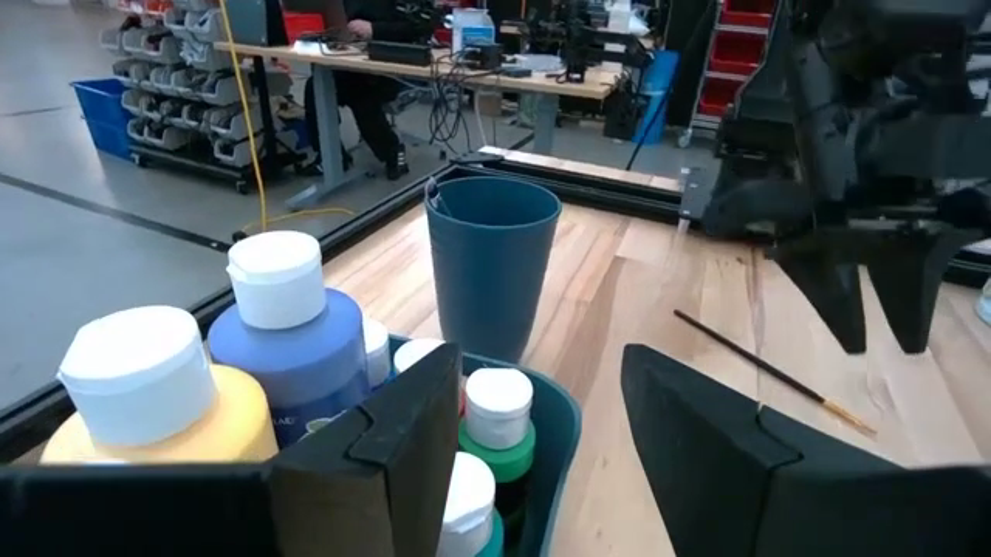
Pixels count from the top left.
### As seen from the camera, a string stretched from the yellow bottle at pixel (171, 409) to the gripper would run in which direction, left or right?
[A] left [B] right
B

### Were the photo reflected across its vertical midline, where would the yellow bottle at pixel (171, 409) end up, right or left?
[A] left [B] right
B

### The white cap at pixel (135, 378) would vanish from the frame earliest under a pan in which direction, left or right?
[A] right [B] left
A

